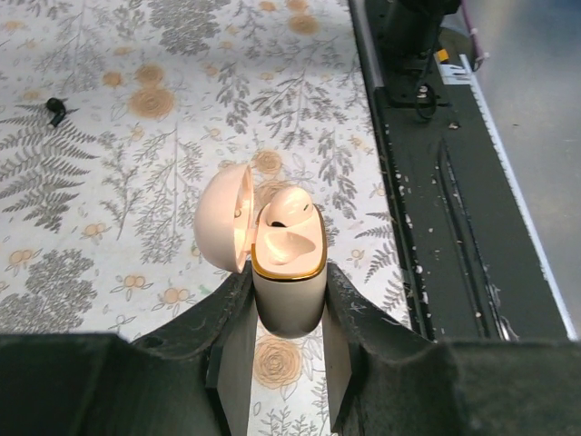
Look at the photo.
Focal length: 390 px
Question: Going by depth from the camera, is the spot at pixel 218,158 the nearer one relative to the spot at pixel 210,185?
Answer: no

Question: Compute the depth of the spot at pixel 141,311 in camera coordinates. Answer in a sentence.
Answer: The camera is 30.9 centimetres from the spot at pixel 141,311.

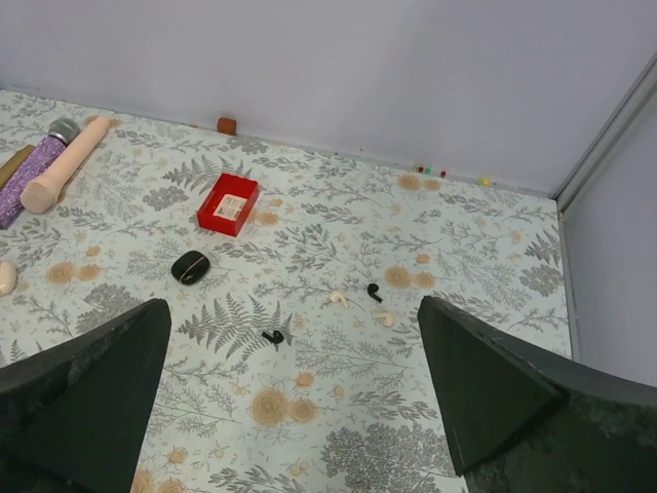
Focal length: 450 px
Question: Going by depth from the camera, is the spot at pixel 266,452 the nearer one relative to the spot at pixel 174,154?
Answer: yes

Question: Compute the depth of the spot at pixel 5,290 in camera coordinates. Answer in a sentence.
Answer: The camera is 58.6 centimetres from the spot at pixel 5,290.

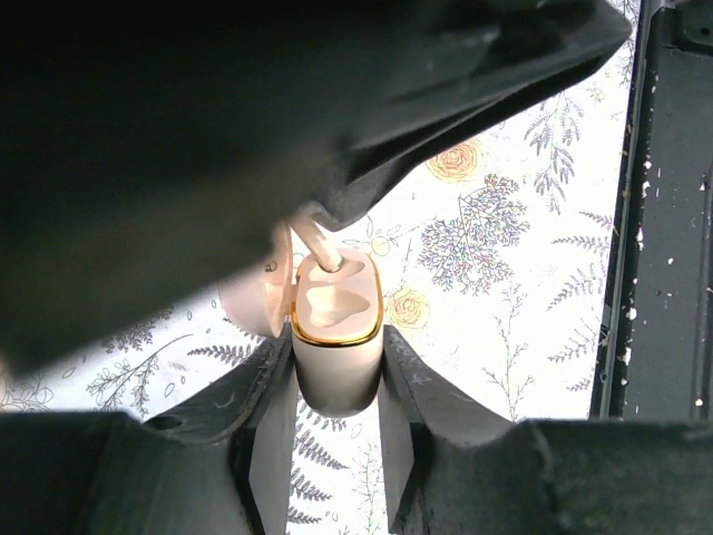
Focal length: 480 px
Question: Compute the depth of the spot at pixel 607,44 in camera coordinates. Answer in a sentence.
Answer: The camera is 7.3 centimetres from the spot at pixel 607,44.

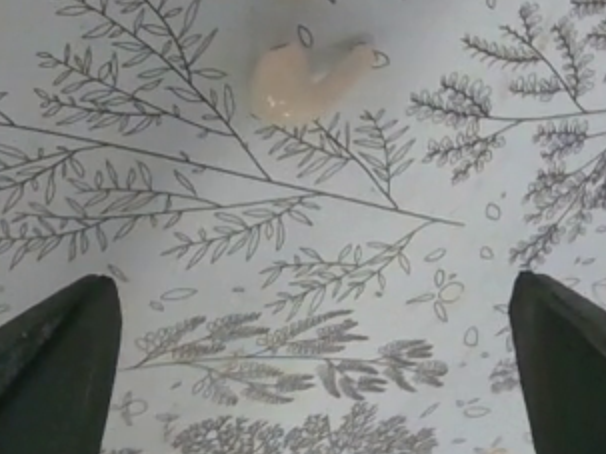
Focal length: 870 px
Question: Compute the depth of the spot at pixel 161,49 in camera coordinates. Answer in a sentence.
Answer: The camera is 18.2 centimetres from the spot at pixel 161,49.

